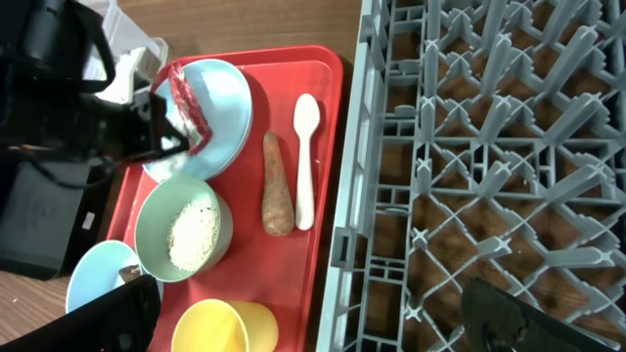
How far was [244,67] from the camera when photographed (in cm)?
44.6

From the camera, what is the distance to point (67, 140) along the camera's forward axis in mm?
262

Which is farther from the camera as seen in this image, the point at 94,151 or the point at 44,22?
the point at 94,151

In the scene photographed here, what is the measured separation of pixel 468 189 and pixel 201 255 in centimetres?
29.4

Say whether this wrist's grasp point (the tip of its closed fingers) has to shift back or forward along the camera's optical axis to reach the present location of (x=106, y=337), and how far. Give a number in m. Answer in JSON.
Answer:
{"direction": "back", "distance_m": 0.023}

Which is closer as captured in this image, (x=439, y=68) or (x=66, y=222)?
(x=439, y=68)

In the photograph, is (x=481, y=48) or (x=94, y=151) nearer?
(x=94, y=151)

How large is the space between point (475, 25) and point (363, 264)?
0.282 meters

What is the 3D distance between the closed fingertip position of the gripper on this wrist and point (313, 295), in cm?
24.8

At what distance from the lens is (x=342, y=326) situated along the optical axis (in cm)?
24.5

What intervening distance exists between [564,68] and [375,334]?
28.1 centimetres

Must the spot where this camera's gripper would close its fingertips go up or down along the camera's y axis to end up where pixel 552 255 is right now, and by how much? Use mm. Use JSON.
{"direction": "down", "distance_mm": 29}

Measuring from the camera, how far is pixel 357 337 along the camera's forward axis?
0.292m

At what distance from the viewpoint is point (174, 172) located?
39.7 cm

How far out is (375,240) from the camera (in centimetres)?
31.8

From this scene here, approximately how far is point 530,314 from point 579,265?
0.196 m

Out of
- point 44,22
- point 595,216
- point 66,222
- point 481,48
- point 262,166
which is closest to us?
point 44,22

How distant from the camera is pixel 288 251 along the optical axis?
0.351 m

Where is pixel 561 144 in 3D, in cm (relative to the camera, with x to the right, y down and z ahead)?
(22.2, -2.7, 27.7)

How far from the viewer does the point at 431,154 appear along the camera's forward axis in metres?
0.318

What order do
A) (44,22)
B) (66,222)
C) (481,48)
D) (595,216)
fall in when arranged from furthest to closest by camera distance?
(66,222) → (481,48) → (595,216) → (44,22)

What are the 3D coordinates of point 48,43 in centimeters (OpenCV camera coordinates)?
(-18.8, -9.5, 22.6)

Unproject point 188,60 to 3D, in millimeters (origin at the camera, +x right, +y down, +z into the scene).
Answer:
(-183, -173, 475)

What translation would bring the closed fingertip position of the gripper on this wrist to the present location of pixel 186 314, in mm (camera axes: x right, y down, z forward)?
(-108, 87, 182)

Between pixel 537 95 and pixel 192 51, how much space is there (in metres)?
0.462

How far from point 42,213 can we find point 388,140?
1.803ft

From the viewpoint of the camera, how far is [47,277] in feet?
1.421
